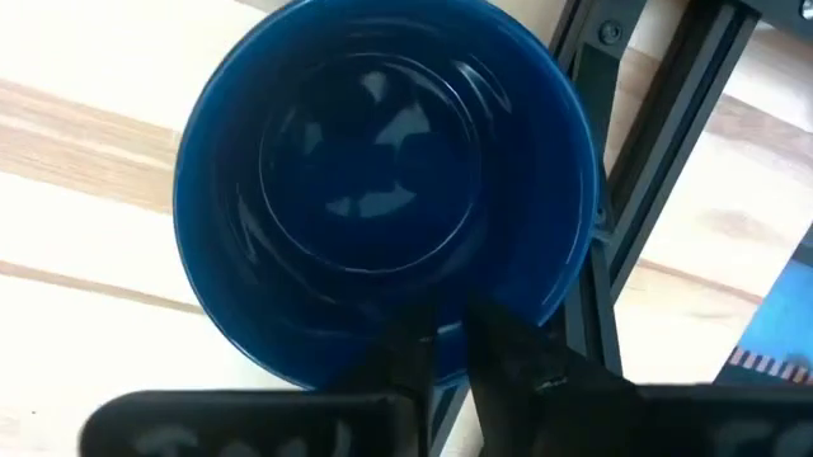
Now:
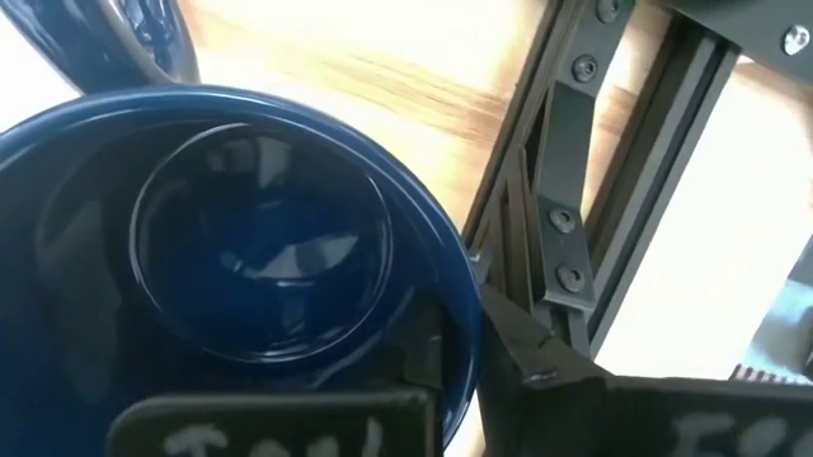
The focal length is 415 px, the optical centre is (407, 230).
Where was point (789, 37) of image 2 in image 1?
[807, 3]
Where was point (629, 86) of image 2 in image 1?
[651, 52]
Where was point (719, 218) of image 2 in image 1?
[734, 182]
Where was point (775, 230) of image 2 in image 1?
[788, 194]
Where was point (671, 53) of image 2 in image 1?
[692, 21]
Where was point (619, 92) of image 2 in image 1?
[641, 57]
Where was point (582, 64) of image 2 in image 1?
[608, 28]
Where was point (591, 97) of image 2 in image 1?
[615, 59]
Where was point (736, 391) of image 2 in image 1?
on the gripper
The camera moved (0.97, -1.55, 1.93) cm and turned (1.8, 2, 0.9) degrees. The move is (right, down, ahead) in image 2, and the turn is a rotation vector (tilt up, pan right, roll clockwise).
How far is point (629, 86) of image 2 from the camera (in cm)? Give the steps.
Same point in image 1: (651, 52)
Lens distortion: small
Corrected for the turn = (651, 52) rotated by (-1.8, -2, -0.9) degrees = (626, 67)
Shift in y = 67 - 86 = -19 px
Pixels from centre = 67 - 230 = -163 px
Depth = (focal length × move down - pixels from centre × move ahead) / shift = (415 × (-1.55) - (-163) × 1.93) / (-19) = (-643.25 - (-314.59)) / (-19) = -328.66 / (-19) = 17.3 cm
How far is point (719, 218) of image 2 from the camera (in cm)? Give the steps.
Same point in image 1: (734, 182)
Lens distortion: small
Corrected for the turn = (734, 182) rotated by (-1.8, -2, -0.9) degrees = (709, 191)
Shift in y = 191 - 218 = -27 px
Pixels from centre = 191 - 230 = -39 px
Depth = (focal length × move down - pixels from centre × move ahead) / shift = (415 × (-1.55) - (-39) × 1.93) / (-27) = (-643.25 - (-75.27)) / (-27) = -567.98 / (-27) = 21.0 cm
